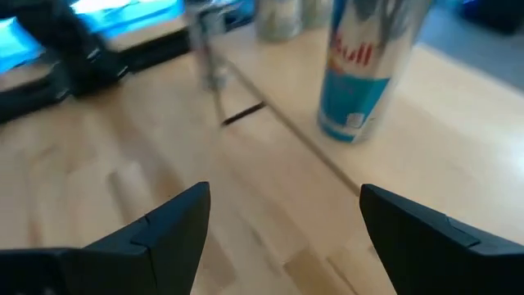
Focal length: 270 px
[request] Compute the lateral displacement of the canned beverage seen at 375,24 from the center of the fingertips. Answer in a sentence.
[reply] Compared with the fingertips, the canned beverage seen at 375,24 sits off to the side by 4.7cm right.
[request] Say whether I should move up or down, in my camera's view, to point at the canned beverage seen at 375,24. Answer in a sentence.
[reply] For the fingers to point right at the canned beverage seen at 375,24, the wrist-cam view says move up.
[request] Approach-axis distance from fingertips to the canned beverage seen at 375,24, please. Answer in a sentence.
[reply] Along the gripper's pointing direction, the canned beverage seen at 375,24 lies ahead of the fingertips by 6.0cm.
